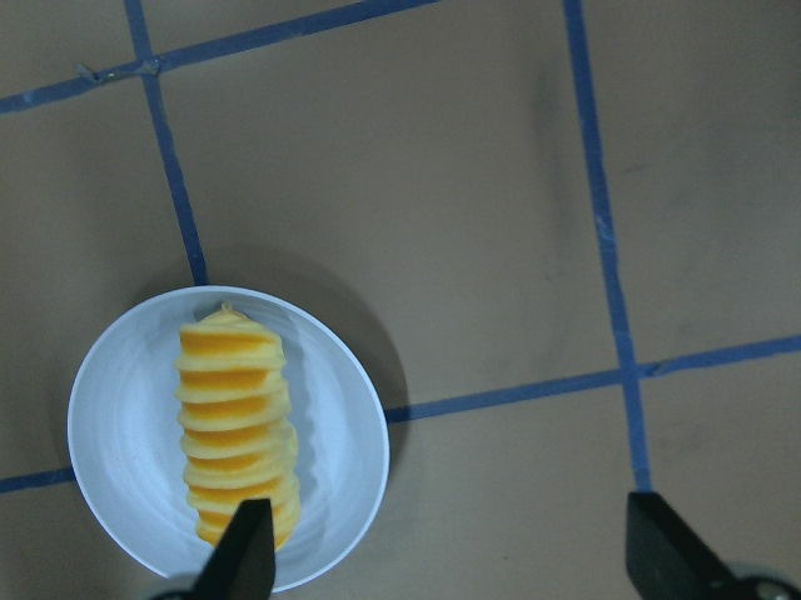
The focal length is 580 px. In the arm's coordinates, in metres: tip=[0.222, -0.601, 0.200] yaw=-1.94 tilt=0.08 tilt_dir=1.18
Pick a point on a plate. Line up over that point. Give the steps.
Plate: at (123, 430)
Spot straight below the gripper: (450, 358)
Error right in the picture ≈ -0.211 m
Error up in the picture ≈ -0.046 m
Picture right, in the arm's axes = (cos(yaw), sin(yaw)) = (cos(-1.94), sin(-1.94)) = (-0.361, -0.933)
Picture up, in the arm's axes = (-sin(yaw), cos(yaw)) = (0.933, -0.361)
Move = error right × picture right + error up × picture up = -0.211 × (-0.361, -0.933) + (-0.046) × (0.933, -0.361) = (0.033, 0.213) m
New position = tip + move = (0.222, -0.601) + (0.033, 0.213) = (0.255, -0.388) m
Distance to move = √(0.033² + 0.213²) = 0.216 m
Lined up before the move (within 0.02 m)? 0.216 ≥ 0.02, so no
